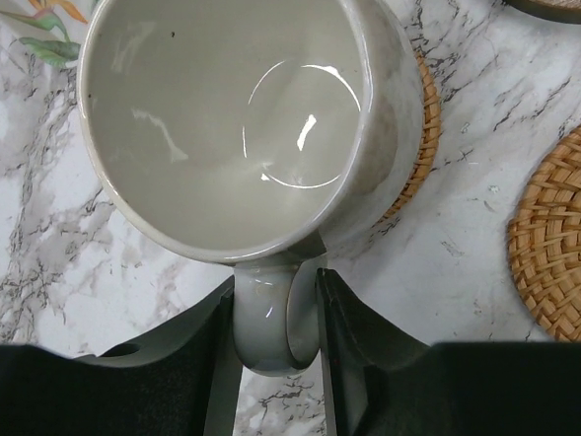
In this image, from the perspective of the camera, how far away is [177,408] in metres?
0.060

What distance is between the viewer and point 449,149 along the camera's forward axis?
15.8 cm

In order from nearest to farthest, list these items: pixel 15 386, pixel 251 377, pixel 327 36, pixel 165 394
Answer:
pixel 15 386, pixel 165 394, pixel 327 36, pixel 251 377

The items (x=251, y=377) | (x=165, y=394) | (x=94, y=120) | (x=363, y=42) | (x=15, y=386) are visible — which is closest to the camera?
(x=15, y=386)

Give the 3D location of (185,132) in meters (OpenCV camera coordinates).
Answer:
(-0.037, -0.031, 0.141)

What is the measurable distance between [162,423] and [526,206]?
0.466ft

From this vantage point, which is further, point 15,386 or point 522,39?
point 522,39

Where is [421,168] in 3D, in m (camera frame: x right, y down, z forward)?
(0.054, -0.021, 0.159)

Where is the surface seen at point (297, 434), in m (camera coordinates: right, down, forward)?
(0.004, 0.117, 0.204)

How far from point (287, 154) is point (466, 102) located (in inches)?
2.94

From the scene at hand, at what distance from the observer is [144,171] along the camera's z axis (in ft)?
0.405

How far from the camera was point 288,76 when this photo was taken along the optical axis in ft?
0.494

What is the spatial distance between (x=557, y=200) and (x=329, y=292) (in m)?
0.094

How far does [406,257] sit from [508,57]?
0.088 metres

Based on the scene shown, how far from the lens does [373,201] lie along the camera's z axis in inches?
4.23

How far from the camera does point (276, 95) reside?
154 millimetres

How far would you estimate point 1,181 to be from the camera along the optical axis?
11.86 inches

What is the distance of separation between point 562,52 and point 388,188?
9.2 cm

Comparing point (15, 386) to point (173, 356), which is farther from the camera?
point (173, 356)

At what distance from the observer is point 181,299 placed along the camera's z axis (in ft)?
0.757

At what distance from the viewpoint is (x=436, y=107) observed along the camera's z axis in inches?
6.09

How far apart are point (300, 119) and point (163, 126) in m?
0.053
